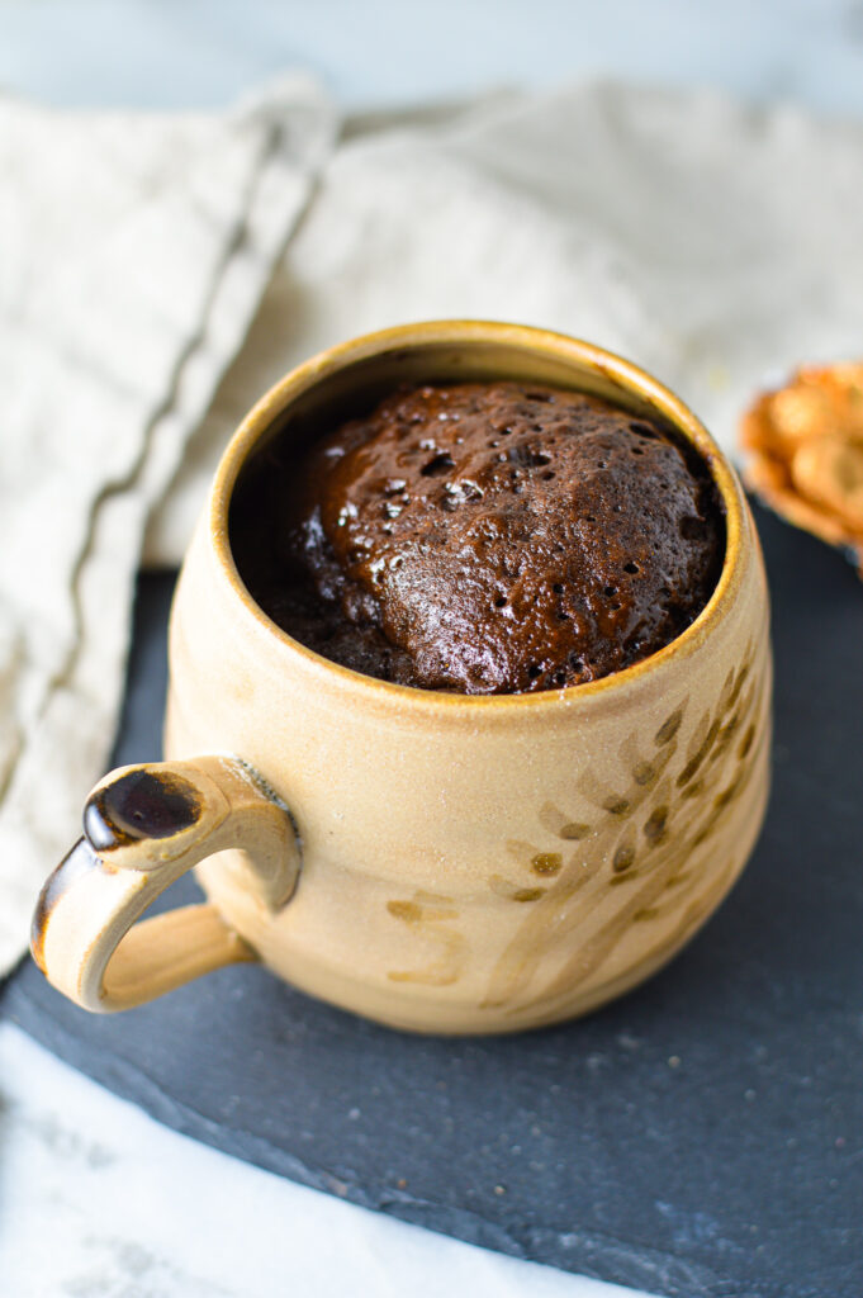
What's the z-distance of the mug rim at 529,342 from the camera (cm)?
~35.9 cm
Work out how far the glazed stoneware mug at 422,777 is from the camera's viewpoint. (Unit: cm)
~30.6 cm
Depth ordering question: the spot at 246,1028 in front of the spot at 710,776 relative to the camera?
no
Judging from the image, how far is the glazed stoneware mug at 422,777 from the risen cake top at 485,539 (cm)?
~4.2 cm
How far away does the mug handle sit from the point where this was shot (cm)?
~29.9 cm
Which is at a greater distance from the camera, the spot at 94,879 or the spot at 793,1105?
the spot at 793,1105
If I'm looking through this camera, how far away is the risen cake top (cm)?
~32.6 cm
